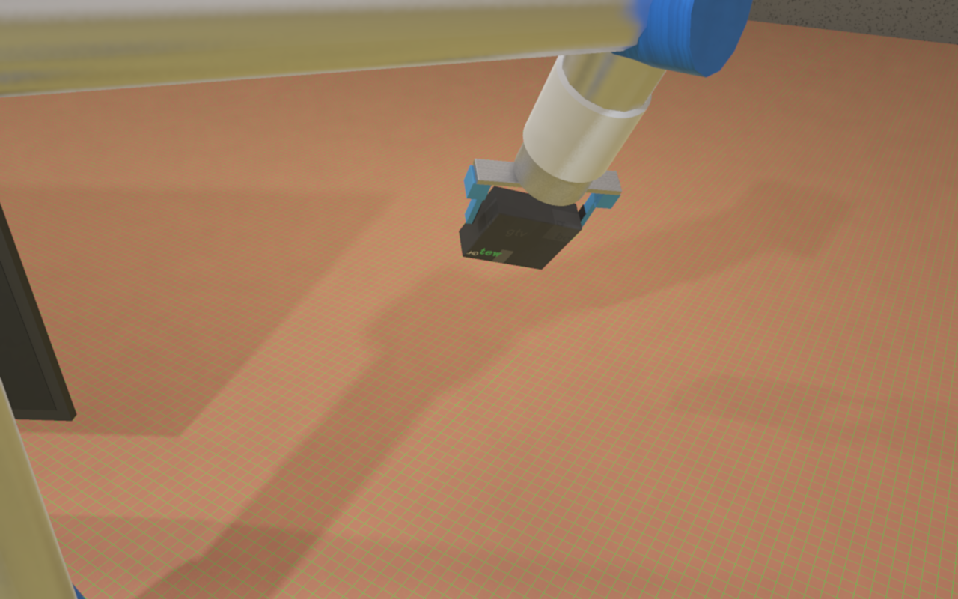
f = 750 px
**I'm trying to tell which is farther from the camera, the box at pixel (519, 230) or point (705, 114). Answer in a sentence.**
Point (705, 114) is the farther one.

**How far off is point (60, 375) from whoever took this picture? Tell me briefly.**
Looks like 0.58m.

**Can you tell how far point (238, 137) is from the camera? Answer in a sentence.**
It's 1.47m away.

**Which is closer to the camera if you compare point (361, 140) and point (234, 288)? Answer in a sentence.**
That would be point (234, 288).

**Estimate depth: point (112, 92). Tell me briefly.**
1.71m from the camera.

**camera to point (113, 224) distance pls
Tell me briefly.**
About 1.14m.

